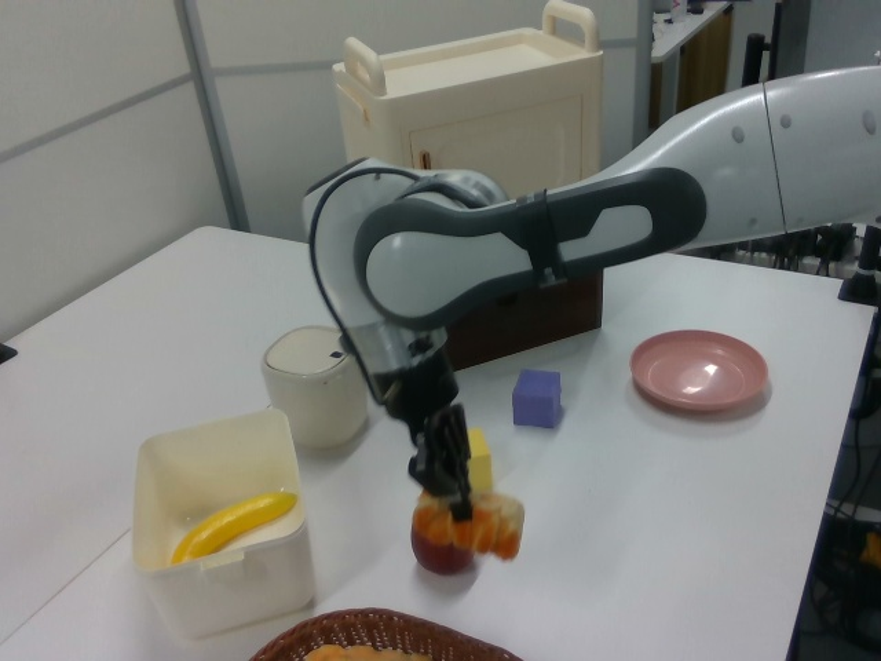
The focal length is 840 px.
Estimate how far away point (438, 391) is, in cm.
76.9
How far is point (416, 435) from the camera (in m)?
0.780
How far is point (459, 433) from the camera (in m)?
0.824
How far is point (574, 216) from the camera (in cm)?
58.3
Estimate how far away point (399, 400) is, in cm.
76.8
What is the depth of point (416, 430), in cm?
77.5
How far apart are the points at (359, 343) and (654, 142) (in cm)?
30.9
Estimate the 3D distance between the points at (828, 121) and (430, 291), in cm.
29.3
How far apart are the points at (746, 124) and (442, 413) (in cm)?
38.4
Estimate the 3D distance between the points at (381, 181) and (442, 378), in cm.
18.8
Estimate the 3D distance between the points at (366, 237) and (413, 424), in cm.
21.7
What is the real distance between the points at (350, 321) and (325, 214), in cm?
9.9
